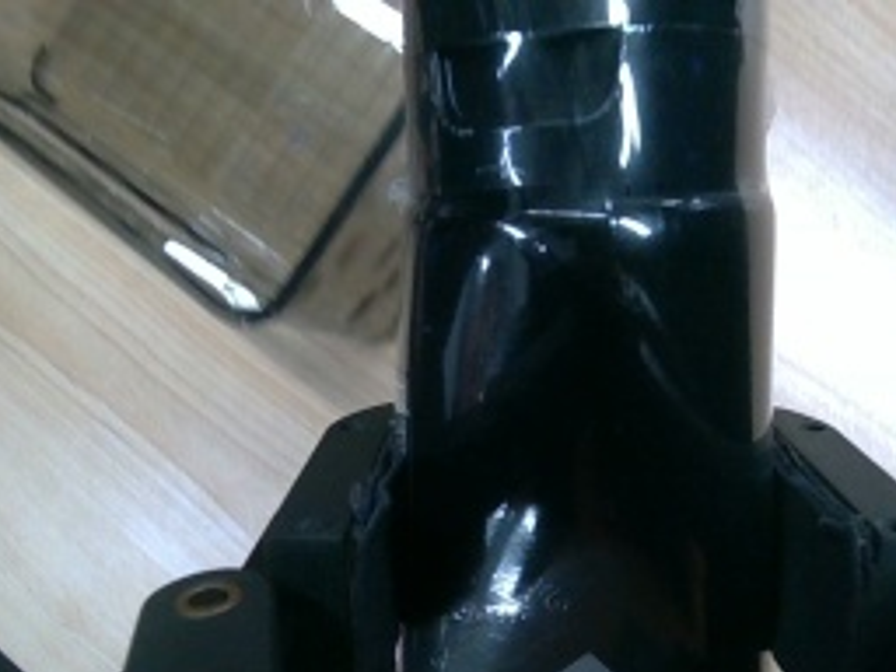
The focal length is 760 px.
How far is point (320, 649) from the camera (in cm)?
7.2
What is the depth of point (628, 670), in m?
0.076
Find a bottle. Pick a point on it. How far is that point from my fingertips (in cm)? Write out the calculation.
Where the fingertips would meet: at (570, 463), depth ≈ 11.2 cm
Bottle: at (586, 568), depth ≈ 7.6 cm
Ahead = object depth - fingertip depth = 7.6 - 11.2 = -3.6 cm
Right of the fingertips ≈ -0.1 cm
Down from the fingertips ≈ 0.8 cm
Straight-line distance = √(ahead² + right² + down²) = √((-3.6)² + (-0.1)² + 0.8²) = 3.7 cm
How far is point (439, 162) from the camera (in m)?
0.076
